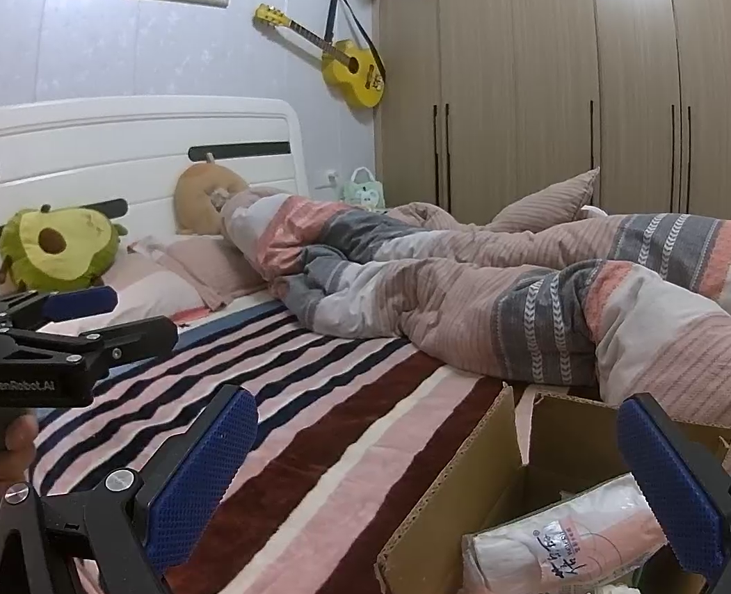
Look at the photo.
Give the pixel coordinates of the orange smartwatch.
No orange smartwatch in this image.
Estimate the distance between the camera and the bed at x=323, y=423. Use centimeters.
55.7
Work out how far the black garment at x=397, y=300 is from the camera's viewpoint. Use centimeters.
No black garment in view.
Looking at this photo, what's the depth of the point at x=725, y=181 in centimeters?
142.3
